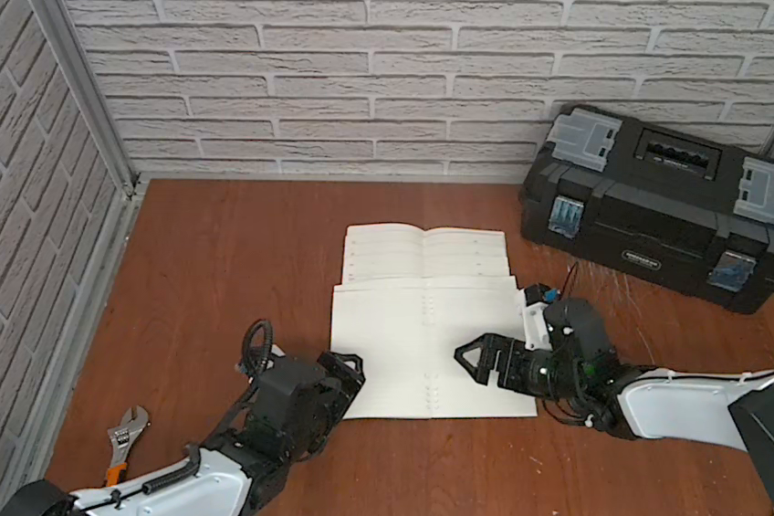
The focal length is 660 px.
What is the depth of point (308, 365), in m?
0.725
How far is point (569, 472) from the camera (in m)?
0.891
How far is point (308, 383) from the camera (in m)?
0.691
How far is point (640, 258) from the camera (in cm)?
104.5
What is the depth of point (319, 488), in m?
0.878
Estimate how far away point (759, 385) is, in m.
0.541
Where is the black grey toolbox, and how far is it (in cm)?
(708, 222), 94.9 cm
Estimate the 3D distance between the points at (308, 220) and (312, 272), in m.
0.122
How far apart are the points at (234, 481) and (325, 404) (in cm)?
20.1
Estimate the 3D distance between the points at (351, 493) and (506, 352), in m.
0.277
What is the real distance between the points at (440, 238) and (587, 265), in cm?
25.2
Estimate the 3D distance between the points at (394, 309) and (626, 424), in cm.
42.3
